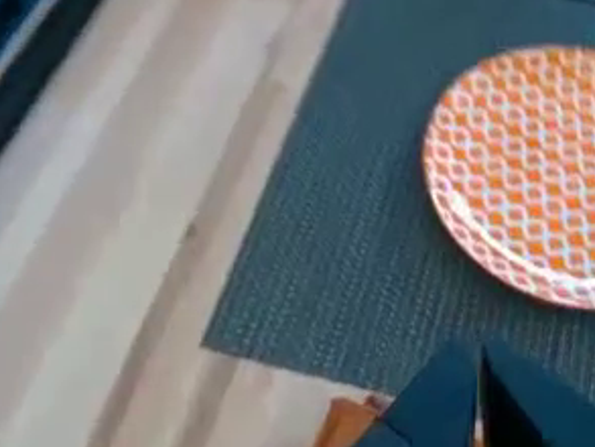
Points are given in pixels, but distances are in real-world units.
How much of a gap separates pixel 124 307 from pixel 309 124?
17.7cm

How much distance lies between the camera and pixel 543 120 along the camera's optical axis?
458mm

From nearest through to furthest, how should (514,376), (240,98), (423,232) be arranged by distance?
(514,376) < (423,232) < (240,98)

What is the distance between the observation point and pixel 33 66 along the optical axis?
20.27 inches

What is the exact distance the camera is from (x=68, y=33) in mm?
533

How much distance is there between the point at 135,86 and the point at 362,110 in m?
0.165

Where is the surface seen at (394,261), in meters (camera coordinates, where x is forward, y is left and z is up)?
(0.423, -0.064, -0.024)

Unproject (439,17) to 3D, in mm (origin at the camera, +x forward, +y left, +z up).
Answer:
(529, -116, 167)

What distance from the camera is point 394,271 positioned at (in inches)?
16.49

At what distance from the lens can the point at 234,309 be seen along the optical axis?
416mm

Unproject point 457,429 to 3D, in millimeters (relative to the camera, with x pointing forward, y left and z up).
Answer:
(68, -17, -22)

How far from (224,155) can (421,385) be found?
0.403m

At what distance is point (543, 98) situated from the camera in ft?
1.531

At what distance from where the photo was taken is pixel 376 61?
508 millimetres

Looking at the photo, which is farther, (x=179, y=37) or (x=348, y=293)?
(x=179, y=37)

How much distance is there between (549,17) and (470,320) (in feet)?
0.925

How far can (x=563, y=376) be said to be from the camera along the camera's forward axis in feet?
1.226

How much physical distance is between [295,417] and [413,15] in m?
0.332

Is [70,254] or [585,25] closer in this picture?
[70,254]

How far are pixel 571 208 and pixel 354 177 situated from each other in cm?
15.1

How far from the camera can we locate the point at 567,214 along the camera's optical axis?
42.3 centimetres

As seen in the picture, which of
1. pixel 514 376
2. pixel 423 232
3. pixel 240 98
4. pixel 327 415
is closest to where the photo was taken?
pixel 514 376
